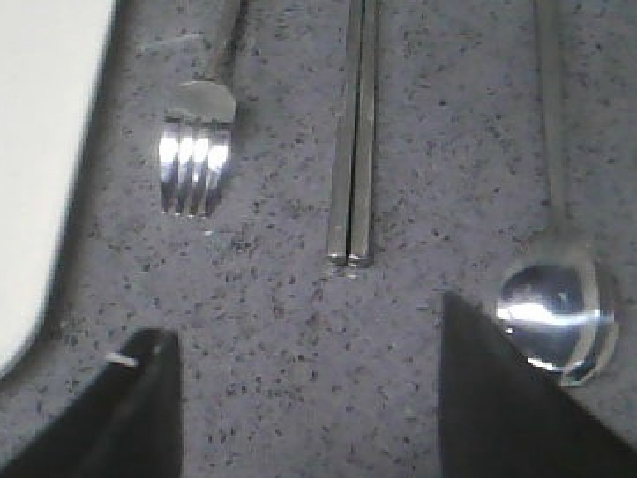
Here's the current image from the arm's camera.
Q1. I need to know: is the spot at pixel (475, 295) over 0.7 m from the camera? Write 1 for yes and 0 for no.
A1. 0

